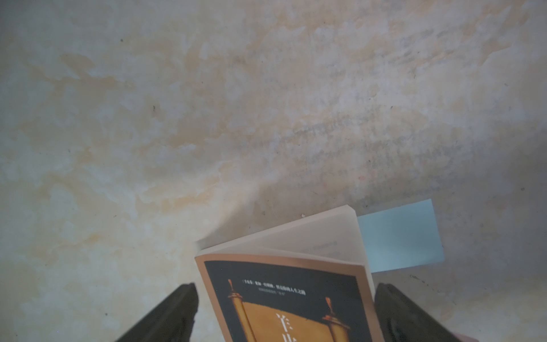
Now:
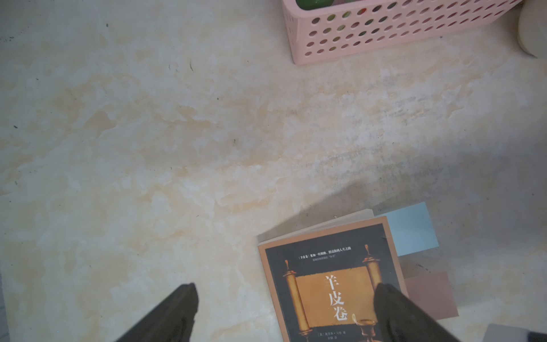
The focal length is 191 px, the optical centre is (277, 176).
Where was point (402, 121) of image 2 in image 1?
[409, 71]
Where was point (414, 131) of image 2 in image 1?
[427, 88]
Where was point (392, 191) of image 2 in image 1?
[384, 180]
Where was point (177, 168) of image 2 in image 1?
[78, 151]
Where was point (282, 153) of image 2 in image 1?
[226, 126]
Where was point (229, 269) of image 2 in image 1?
[164, 281]
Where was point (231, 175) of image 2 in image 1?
[155, 159]
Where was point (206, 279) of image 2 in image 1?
[138, 293]
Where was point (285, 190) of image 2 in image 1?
[232, 180]
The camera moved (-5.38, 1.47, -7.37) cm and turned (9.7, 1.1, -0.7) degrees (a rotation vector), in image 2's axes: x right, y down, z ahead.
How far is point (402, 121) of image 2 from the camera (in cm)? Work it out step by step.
Same point in image 1: (409, 71)
Lens distortion: small, but non-square pixels can throw off triangulation
Depth by eye ≈ 24.4 cm
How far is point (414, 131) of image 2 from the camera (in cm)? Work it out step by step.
Same point in image 1: (427, 88)
Lens distortion: small
With the camera's turn undone = (427, 88) rotated by (-9.7, -1.1, 0.7) degrees = (413, 127)
Parallax in y = 127 - 131 = -4 px, too small to triangulate
Depth by eye ≈ 24.3 cm
